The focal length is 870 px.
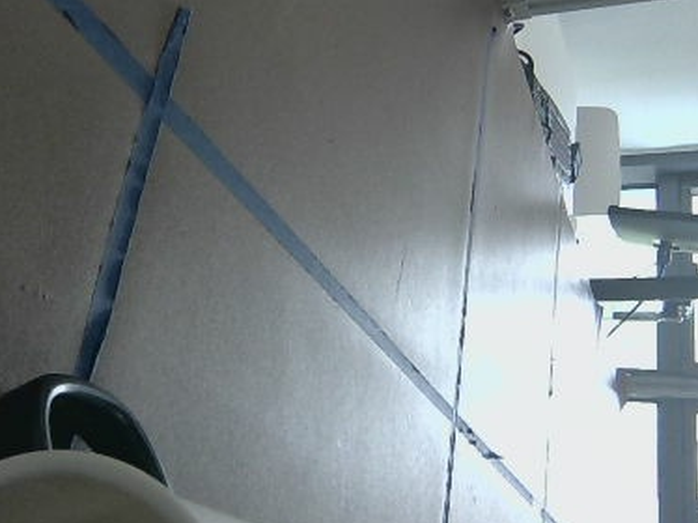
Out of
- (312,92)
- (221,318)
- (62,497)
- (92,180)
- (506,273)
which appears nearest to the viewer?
(62,497)

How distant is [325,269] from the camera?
41.2 centimetres

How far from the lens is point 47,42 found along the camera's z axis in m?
0.232

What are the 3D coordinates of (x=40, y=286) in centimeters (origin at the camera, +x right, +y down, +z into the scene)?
(-8.3, 0.7, 22.8)

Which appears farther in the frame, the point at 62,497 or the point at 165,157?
the point at 165,157

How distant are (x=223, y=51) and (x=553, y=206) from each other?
0.788 m

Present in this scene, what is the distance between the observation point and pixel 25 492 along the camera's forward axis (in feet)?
0.581

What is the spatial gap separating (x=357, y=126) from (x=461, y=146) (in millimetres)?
218

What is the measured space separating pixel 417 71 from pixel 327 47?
147mm

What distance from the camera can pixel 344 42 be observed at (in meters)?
0.440

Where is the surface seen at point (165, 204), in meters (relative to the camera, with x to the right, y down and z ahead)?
(-0.061, -0.019, 0.285)

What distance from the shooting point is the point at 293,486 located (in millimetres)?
375

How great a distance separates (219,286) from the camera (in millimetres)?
319

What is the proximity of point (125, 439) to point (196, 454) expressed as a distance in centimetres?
6.6

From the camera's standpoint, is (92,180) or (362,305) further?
(362,305)

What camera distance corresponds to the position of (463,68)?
667 mm

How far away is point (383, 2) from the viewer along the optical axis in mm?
496

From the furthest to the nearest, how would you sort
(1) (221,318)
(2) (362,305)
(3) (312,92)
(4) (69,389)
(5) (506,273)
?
(5) (506,273), (2) (362,305), (3) (312,92), (1) (221,318), (4) (69,389)

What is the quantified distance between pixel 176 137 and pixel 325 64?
0.465 feet

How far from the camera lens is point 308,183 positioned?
395 mm

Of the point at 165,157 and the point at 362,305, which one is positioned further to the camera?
the point at 362,305

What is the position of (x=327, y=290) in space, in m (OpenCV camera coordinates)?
(-0.010, 0.014, 0.414)

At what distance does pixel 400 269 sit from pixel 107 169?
28.1cm
